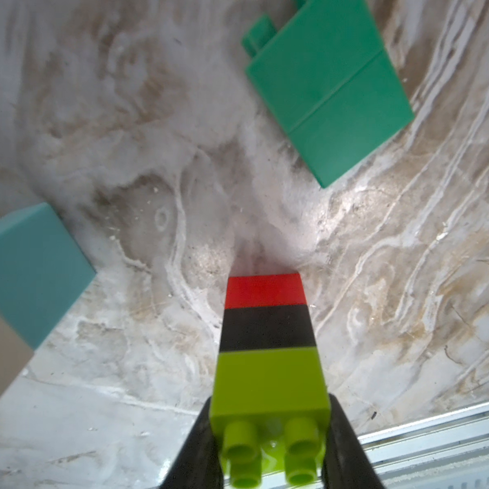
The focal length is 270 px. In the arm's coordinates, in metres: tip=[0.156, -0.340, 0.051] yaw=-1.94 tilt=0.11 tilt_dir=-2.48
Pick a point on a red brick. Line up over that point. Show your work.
Red brick: at (264, 289)
Spot straight below the gripper: (265, 319)
Gap right in the picture ≈ 0.000 m
Gap up in the picture ≈ 0.025 m
Picture right, in the arm's axes = (cos(yaw), sin(yaw)) = (cos(-1.94), sin(-1.94)) = (-0.361, -0.933)
Picture up, in the arm's axes = (-sin(yaw), cos(yaw)) = (0.933, -0.361)
Move = gap right × picture right + gap up × picture up = 0.000 × (-0.361, -0.933) + 0.025 × (0.933, -0.361) = (0.023, -0.009) m
Target = tip + move = (0.156, -0.340) + (0.023, -0.009) = (0.179, -0.349) m
Length of the move = √(0.023² + (-0.009)²) = 0.025 m
Lined up already (within 0.02 m)? 0.025 ≥ 0.02, so no
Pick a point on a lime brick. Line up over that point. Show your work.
Lime brick: at (269, 381)
Spot straight below the gripper: (265, 319)
Gap right in the picture ≈ -0.002 m
Gap up in the picture ≈ 0.024 m, ignoring height (the point only appears below the landing spot because of the viewpoint)
Picture right, in the arm's axes = (cos(yaw), sin(yaw)) = (cos(-1.94), sin(-1.94)) = (-0.361, -0.933)
Picture up, in the arm's axes = (-sin(yaw), cos(yaw)) = (0.933, -0.361)
Move = gap right × picture right + gap up × picture up = -0.002 × (-0.361, -0.933) + 0.024 × (0.933, -0.361) = (0.023, -0.007) m
Target = tip + move = (0.156, -0.340) + (0.023, -0.007) = (0.179, -0.347) m
Length of the move = √(0.023² + (-0.007)²) = 0.024 m
Lined up already (within 0.02 m)? 0.024 ≥ 0.02, so no
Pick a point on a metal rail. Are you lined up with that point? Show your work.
Metal rail: at (479, 428)
Spot straight below the gripper: (265, 319)
Gap right in the picture ≈ 0.149 m
Gap up in the picture ≈ -0.103 m
Picture right, in the arm's axes = (cos(yaw), sin(yaw)) = (cos(-1.94), sin(-1.94)) = (-0.361, -0.933)
Picture up, in the arm's axes = (-sin(yaw), cos(yaw)) = (0.933, -0.361)
Move = gap right × picture right + gap up × picture up = 0.149 × (-0.361, -0.933) + (-0.103) × (0.933, -0.361) = (-0.150, -0.102) m
Target = tip + move = (0.156, -0.340) + (-0.150, -0.102) = (0.006, -0.442) m
Length of the move = √((-0.150)² + (-0.102)²) = 0.181 m
Lined up (within 0.02 m)? 0.181 ≥ 0.02, so no
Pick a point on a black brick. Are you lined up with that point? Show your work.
Black brick: at (266, 327)
Spot straight below the gripper: (265, 319)
Gap right in the picture ≈ -0.001 m
Gap up in the picture ≈ 0.024 m, ignoring height (the point only appears below the landing spot because of the viewpoint)
Picture right, in the arm's axes = (cos(yaw), sin(yaw)) = (cos(-1.94), sin(-1.94)) = (-0.361, -0.933)
Picture up, in the arm's axes = (-sin(yaw), cos(yaw)) = (0.933, -0.361)
Move = gap right × picture right + gap up × picture up = -0.001 × (-0.361, -0.933) + 0.024 × (0.933, -0.361) = (0.023, -0.008) m
Target = tip + move = (0.156, -0.340) + (0.023, -0.008) = (0.179, -0.348) m
Length of the move = √(0.023² + (-0.008)²) = 0.024 m
Lined up (within 0.02 m)? 0.024 ≥ 0.02, so no
